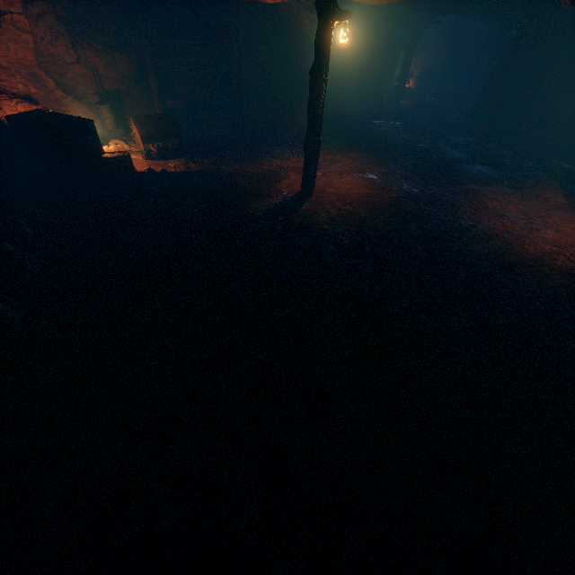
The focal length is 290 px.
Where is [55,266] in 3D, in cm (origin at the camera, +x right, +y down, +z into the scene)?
(-493, -45, 610)

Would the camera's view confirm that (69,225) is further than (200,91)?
No

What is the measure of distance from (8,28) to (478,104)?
1840 centimetres

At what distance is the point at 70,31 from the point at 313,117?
9.19 metres

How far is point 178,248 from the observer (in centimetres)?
671

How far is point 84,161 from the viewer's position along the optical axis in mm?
7906

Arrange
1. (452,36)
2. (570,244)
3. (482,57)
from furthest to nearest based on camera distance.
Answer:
(452,36), (482,57), (570,244)

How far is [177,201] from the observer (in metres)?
8.10

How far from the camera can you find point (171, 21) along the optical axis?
11.2 meters

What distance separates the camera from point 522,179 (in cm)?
1077

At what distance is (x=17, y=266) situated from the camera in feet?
17.4

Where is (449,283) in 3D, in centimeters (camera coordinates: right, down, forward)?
(353, -9, 626)

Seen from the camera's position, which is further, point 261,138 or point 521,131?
point 521,131

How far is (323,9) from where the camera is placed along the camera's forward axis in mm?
6199

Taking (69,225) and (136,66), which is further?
(136,66)

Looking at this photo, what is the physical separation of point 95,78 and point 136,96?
1.60 m

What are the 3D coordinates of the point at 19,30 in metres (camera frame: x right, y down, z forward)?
(-7.89, -7.55, 8.46)

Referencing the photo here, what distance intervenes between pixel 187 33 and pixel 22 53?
5261 mm

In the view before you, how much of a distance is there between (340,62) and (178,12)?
7.07m

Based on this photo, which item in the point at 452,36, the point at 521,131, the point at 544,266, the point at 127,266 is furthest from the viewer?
the point at 452,36

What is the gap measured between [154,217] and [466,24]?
24565mm

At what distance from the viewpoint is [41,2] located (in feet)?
28.8

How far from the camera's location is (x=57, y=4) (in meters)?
9.14
